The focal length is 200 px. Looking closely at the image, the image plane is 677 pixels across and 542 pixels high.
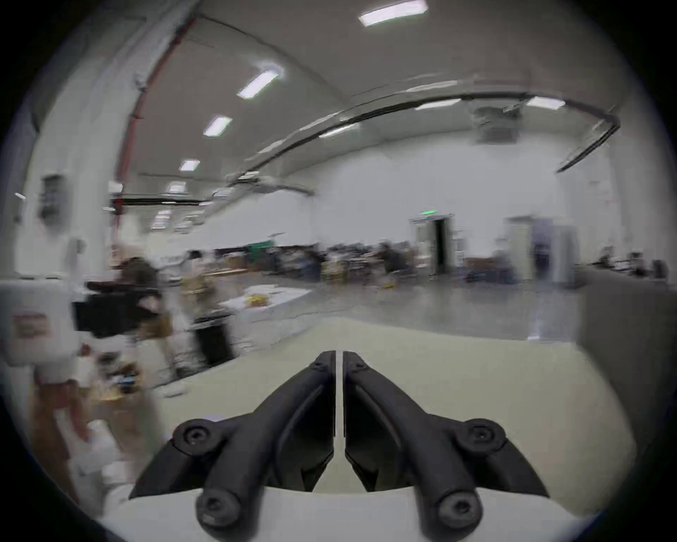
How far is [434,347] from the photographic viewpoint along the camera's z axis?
1059 millimetres

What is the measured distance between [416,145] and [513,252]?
5.226m

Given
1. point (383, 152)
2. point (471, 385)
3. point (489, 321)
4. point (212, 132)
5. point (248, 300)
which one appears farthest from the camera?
point (383, 152)

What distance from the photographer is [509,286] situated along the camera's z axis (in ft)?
14.667

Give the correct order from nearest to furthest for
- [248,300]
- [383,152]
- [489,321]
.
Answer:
[248,300] < [489,321] < [383,152]

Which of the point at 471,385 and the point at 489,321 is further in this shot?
the point at 489,321

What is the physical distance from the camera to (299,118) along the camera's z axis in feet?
16.201

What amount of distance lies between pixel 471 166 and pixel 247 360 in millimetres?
7951

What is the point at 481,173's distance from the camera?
523.3cm

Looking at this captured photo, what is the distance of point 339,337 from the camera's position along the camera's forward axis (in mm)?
1317

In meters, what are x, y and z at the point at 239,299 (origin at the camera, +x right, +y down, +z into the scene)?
(-0.751, 0.214, 1.406)

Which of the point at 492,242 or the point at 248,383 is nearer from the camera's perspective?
the point at 248,383

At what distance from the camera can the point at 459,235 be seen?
6.030 m

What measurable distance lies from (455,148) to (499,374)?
773.3 cm

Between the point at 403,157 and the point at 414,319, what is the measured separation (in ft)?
21.308

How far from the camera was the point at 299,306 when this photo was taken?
379.7 centimetres

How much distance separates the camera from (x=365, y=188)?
25.207ft

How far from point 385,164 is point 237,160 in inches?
243.67

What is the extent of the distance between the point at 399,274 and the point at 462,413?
518.7 centimetres

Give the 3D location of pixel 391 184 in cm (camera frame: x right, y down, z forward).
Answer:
(204.8, -334.7, 710.2)

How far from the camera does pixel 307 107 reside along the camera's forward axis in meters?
4.462

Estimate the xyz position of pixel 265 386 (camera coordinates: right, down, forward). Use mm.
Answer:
(-330, 525, 778)

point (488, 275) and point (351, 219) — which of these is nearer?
point (488, 275)
